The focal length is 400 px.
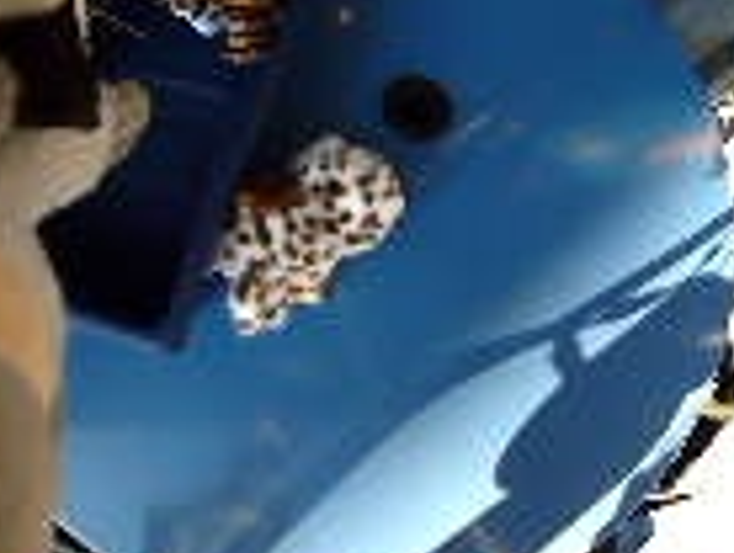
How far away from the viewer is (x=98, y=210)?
0.31m

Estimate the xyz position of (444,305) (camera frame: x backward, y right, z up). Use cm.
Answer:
(-36.7, 7.1, -2.8)

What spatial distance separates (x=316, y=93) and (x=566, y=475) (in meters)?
0.47

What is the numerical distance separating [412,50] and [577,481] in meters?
0.50

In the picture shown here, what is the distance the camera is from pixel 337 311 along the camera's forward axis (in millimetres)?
350

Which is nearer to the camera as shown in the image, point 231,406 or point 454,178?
point 231,406

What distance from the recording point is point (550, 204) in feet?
1.31

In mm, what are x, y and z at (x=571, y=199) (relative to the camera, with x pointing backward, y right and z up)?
(-407, 225, 86)

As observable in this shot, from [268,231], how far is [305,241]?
0.091ft

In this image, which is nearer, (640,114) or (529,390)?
(529,390)

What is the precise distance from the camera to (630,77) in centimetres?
45.0

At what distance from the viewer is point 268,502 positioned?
32.0 centimetres

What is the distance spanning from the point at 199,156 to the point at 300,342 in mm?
188

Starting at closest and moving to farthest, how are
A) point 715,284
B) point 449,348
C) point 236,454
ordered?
point 236,454, point 449,348, point 715,284

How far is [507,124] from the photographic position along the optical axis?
40.1 centimetres

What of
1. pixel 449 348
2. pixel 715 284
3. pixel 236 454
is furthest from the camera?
pixel 715 284

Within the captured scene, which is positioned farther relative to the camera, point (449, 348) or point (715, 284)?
point (715, 284)

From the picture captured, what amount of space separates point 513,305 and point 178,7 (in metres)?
0.42

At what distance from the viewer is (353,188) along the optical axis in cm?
28.1

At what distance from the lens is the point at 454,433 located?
356mm

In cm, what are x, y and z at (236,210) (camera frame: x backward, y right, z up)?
(-26.6, -8.9, 4.5)

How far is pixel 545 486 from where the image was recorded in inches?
14.45

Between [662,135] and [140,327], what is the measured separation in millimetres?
629
